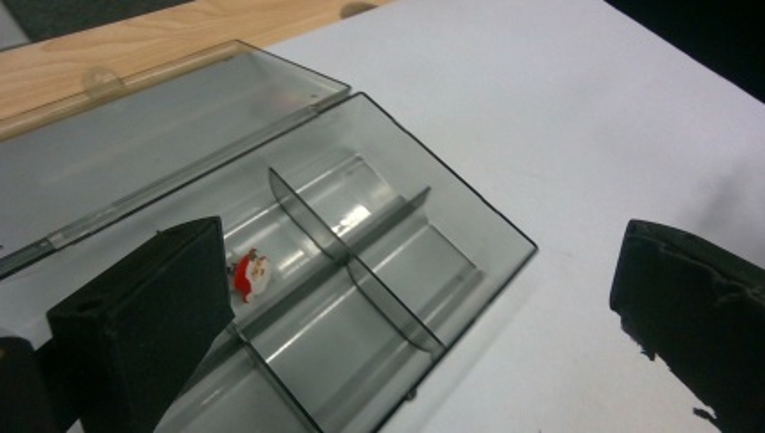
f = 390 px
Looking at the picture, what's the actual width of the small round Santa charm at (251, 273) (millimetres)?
~18 mm.
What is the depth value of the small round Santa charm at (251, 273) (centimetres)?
~17.3 cm.
